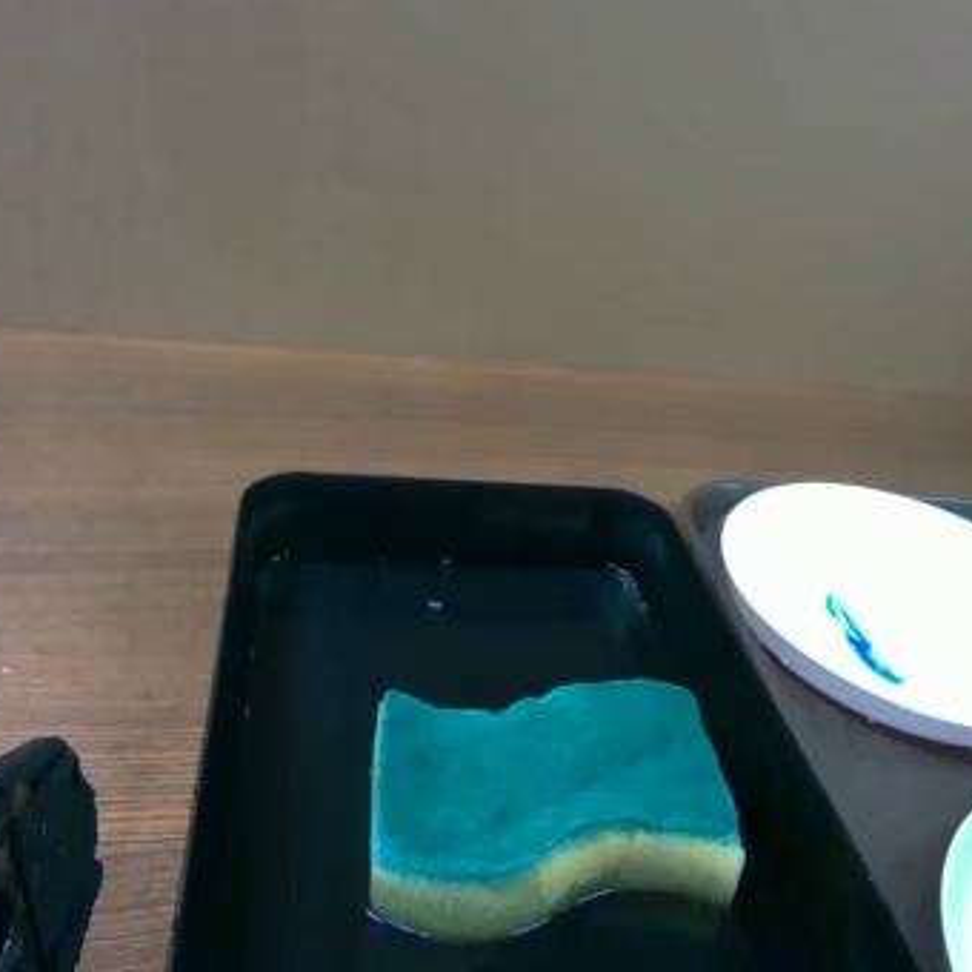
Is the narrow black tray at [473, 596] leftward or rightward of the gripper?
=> Left.
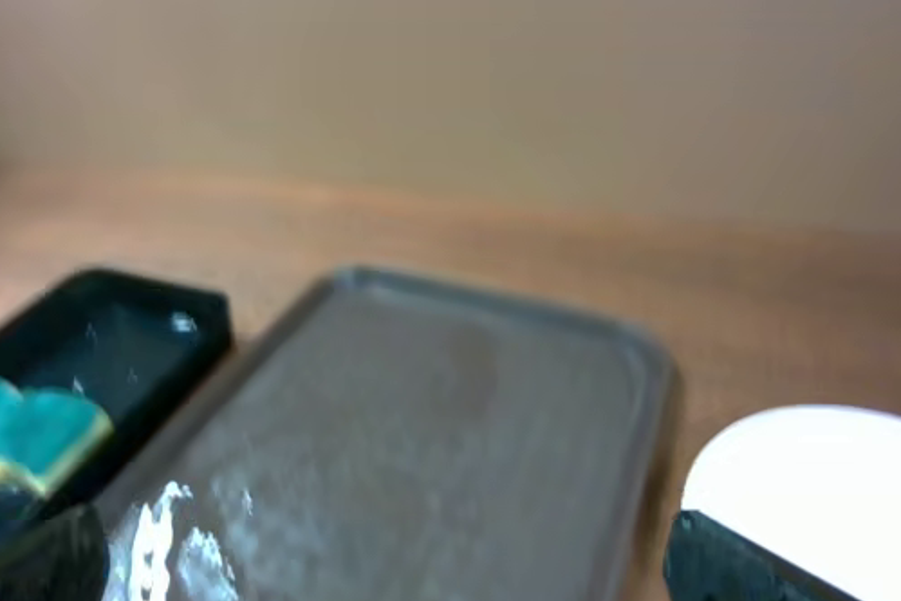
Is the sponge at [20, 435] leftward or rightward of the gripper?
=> Left.
